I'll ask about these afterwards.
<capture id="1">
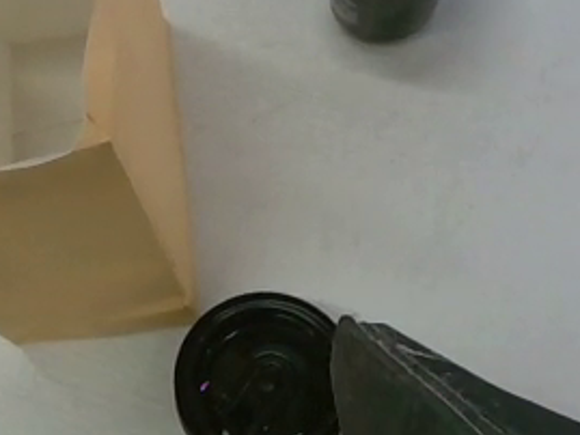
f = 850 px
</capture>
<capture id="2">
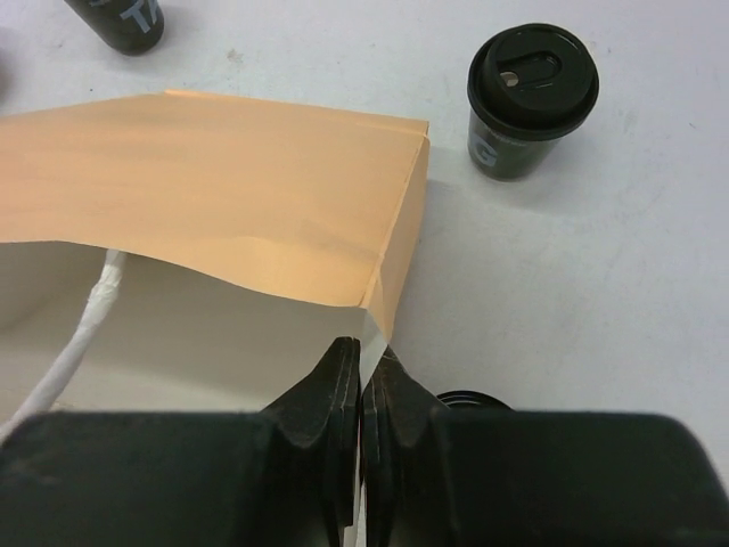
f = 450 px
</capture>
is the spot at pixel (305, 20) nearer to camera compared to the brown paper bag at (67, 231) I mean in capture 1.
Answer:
no
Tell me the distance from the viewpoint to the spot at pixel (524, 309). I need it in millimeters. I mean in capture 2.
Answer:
Its depth is about 353 millimetres.
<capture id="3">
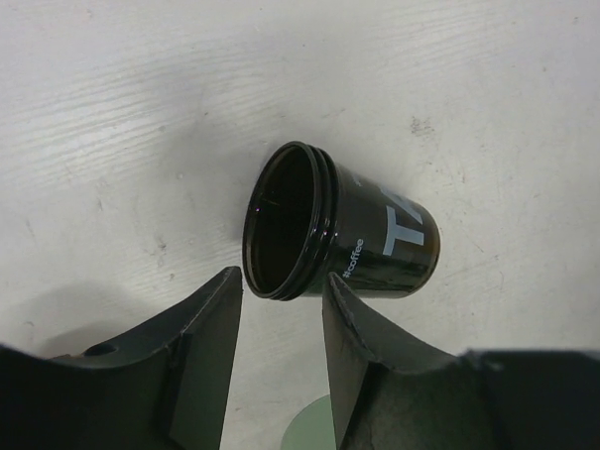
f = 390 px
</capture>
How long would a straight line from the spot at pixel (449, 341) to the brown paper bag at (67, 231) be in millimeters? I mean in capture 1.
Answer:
They're about 248 millimetres apart.
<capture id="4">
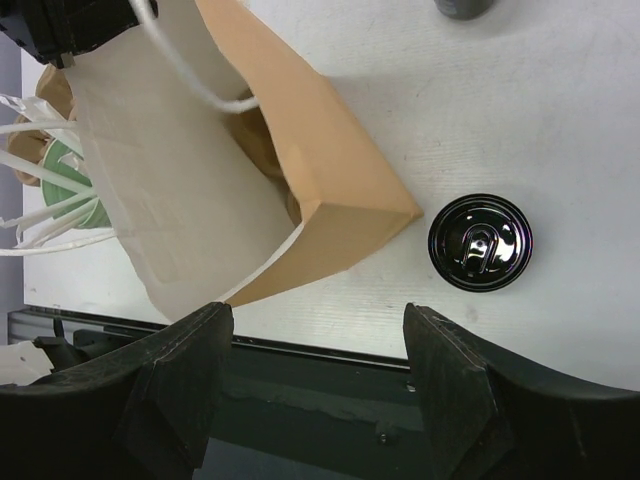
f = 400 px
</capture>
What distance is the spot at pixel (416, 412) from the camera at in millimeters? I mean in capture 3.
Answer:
Approximately 45 millimetres.
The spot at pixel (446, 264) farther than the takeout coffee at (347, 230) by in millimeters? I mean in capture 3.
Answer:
130 millimetres more distance.
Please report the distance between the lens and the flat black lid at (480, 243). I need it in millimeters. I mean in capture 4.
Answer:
It's roughly 361 millimetres from the lens.
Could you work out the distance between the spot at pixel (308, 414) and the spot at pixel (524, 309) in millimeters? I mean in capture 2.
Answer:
Best guess: 304 millimetres.
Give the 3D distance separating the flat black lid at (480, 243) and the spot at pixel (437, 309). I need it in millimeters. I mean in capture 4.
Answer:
Approximately 97 millimetres.
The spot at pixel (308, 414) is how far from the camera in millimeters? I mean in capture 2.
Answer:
Approximately 82 millimetres.
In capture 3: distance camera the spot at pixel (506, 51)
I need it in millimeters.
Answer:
The spot at pixel (506, 51) sits about 281 millimetres away.
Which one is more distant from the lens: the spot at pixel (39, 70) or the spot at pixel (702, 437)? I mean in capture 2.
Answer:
The more distant is the spot at pixel (39, 70).
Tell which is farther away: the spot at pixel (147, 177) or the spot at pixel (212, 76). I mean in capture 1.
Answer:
The spot at pixel (212, 76), I'd say.
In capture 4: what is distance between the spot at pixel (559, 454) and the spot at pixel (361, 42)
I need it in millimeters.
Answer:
Just about 471 millimetres.
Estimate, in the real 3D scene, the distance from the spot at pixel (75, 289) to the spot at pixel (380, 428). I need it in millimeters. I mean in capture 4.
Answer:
Close to 542 millimetres.
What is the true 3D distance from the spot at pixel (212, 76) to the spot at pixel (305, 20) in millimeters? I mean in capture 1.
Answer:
About 71 millimetres apart.
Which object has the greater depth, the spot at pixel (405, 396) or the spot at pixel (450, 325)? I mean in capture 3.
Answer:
The more distant is the spot at pixel (450, 325).
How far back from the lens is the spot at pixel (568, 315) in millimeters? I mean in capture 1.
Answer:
It's 493 millimetres away.
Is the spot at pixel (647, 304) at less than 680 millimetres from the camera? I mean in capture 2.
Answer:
yes
